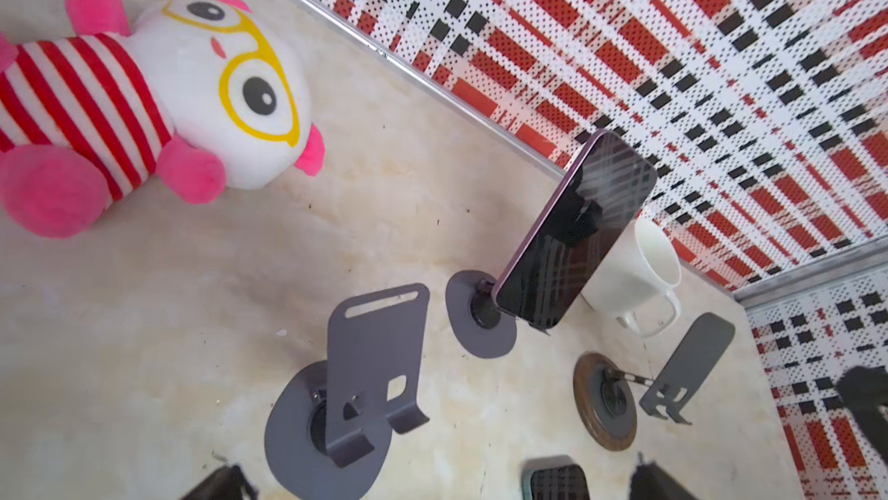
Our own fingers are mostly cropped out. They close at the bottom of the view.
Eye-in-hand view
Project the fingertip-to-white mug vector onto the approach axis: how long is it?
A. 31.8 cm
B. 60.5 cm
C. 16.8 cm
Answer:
A
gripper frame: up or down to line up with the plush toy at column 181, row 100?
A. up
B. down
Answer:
A
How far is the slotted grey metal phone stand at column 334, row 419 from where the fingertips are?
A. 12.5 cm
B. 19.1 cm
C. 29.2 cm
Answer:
A
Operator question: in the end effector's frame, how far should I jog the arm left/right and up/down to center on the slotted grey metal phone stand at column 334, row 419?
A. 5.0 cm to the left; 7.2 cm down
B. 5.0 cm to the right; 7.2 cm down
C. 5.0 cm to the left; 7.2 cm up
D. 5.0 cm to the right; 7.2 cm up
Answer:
A
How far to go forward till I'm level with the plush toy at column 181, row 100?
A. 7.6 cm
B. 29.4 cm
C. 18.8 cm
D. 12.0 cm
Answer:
C
